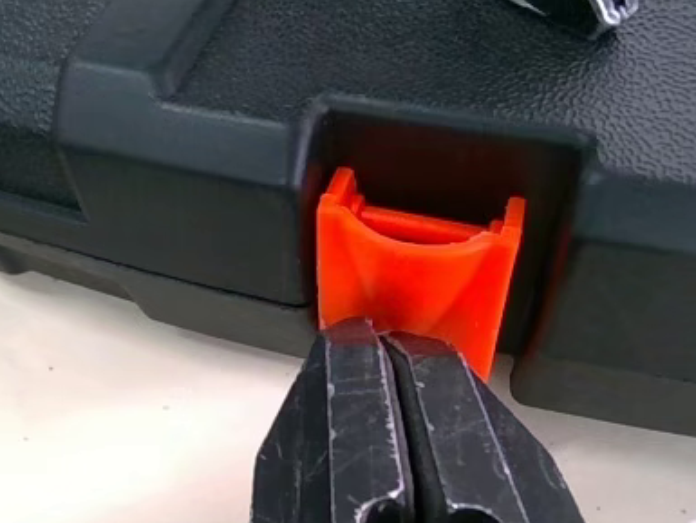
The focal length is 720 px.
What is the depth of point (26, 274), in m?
0.164
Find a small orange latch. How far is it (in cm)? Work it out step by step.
Location: (420, 266)
Opposite edges: (315, 245), (508, 289)
Apparent size = √((508 - 315)² + (289 - 245)²) = 198 px
True size ≈ 2.6 cm
Depth = focal length · true size / apparent size = 720 · 2.6 / 198 = 9.5 cm
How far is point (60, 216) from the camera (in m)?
0.118
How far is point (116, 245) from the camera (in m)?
0.120
